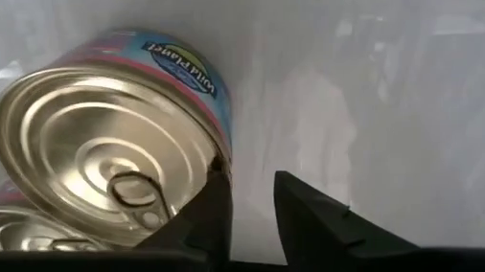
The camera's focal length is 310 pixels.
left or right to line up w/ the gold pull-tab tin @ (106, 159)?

left

